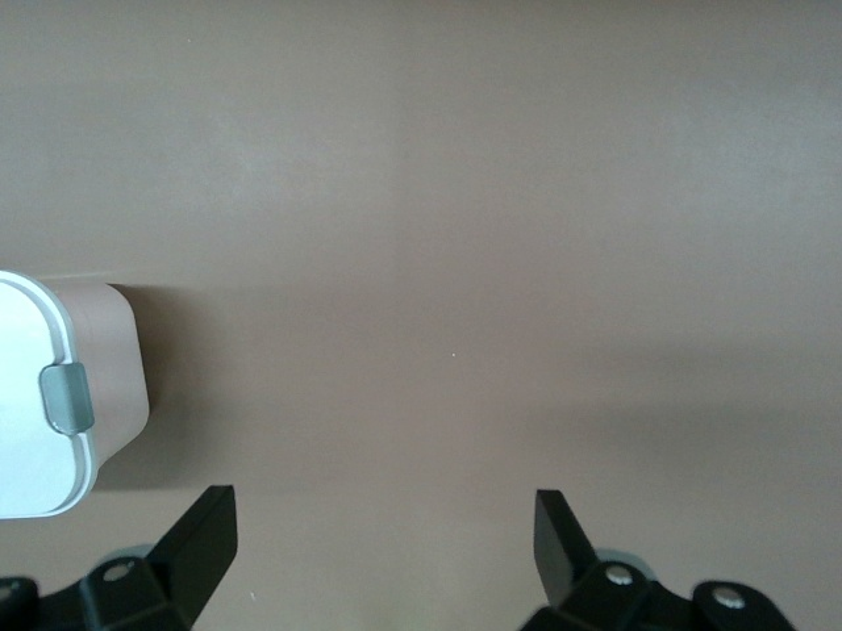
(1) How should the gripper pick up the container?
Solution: Grip its sides gently, avoiding the latch.
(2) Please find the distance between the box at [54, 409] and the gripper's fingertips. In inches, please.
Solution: around 17 inches
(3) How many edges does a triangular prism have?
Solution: Nine edges.
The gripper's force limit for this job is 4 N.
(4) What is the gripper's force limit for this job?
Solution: The gripper's force limit is 4 N.
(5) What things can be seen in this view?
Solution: A lidded container with a latch and two black gripper fingers are visible over a plain, pale surface.
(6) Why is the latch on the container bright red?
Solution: The latch isn't bright red; it is a grey or blue-grey colour.
